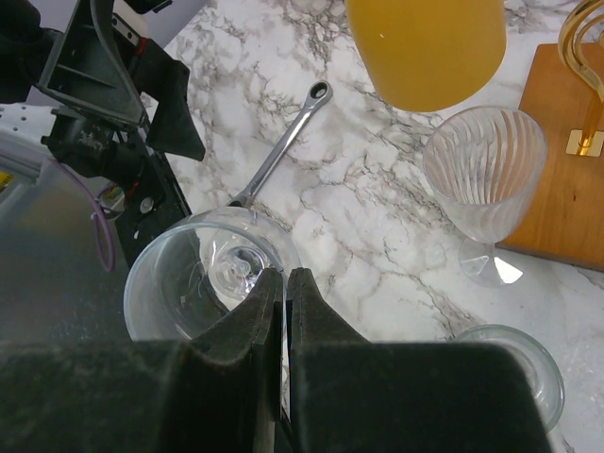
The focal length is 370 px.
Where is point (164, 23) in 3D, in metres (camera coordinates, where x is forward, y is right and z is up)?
(0.762, -0.290, 0.427)

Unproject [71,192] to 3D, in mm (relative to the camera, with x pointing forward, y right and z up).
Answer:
(740, -470, 74)

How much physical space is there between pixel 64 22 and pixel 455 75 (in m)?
0.776

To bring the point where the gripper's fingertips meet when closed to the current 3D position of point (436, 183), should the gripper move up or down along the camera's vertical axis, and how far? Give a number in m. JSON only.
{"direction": "up", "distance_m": 0.044}

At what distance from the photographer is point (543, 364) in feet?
0.703

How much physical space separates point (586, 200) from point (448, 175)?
0.188m

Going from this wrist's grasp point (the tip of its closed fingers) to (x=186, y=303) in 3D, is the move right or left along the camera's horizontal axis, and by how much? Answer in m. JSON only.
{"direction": "left", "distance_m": 0.057}

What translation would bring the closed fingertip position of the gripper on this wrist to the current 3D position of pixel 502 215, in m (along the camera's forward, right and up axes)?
(0.035, 0.105, 0.026)

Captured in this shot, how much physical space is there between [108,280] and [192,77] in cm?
38.2

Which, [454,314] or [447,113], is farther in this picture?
[447,113]

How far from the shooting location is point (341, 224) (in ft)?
1.426

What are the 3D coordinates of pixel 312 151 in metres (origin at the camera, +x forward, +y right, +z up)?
(0.487, 0.011, 0.101)

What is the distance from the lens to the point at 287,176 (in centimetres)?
49.4

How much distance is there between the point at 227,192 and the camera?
21.13 inches

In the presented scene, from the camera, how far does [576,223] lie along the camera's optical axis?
305mm

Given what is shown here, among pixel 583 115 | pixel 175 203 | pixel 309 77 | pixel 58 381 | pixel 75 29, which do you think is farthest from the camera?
pixel 175 203

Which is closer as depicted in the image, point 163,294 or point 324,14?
point 163,294

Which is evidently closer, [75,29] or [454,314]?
[75,29]

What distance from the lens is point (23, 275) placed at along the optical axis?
28.73 inches

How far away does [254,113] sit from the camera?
562mm

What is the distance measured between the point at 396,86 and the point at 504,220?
0.097m

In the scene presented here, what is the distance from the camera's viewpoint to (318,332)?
0.270 feet

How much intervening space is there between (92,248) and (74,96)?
1.375 ft

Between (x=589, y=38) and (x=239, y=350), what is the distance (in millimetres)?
473

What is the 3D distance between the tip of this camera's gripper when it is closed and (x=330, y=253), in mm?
283

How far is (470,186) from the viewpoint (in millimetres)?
210

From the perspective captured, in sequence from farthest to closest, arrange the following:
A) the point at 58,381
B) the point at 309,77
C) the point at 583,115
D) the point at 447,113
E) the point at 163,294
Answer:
1. the point at 309,77
2. the point at 447,113
3. the point at 583,115
4. the point at 163,294
5. the point at 58,381
